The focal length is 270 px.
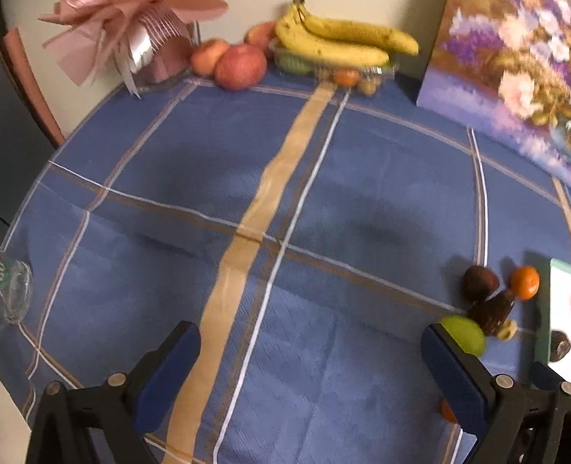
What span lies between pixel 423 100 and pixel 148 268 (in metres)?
0.416

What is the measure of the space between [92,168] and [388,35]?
44.7 centimetres

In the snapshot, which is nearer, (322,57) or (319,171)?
(319,171)

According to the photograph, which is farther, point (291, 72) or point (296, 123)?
point (291, 72)

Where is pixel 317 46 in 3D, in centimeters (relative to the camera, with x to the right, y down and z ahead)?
(3.8, -25.9, 30.1)

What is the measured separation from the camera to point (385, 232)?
23.3 centimetres

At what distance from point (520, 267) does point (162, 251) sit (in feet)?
1.182

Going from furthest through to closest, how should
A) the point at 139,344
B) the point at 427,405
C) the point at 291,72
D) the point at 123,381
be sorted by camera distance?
1. the point at 291,72
2. the point at 139,344
3. the point at 427,405
4. the point at 123,381

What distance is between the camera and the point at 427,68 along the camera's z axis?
28.6cm

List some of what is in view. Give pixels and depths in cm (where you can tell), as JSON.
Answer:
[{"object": "flower painting", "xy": [541, 58]}, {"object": "pink bouquet", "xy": [140, 15]}, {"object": "green fruit", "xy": [464, 330], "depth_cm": 15.9}]

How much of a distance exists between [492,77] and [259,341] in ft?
1.451

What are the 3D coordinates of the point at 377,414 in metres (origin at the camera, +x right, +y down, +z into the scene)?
(0.069, 0.142, 0.161)

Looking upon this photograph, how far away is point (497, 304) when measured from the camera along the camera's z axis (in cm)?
15.6

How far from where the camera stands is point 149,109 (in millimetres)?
341

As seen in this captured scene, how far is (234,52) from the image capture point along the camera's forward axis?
0.307 metres

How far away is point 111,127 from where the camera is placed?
1.083 feet

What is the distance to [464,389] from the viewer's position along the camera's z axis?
0.061 meters

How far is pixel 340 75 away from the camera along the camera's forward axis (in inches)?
13.08
